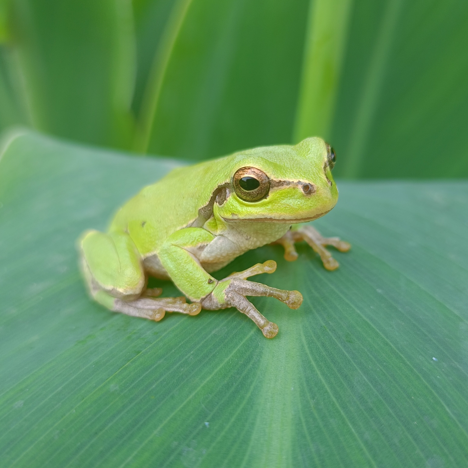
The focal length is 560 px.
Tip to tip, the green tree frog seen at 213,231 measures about 4 cm.
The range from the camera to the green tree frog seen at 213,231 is 8 cm.
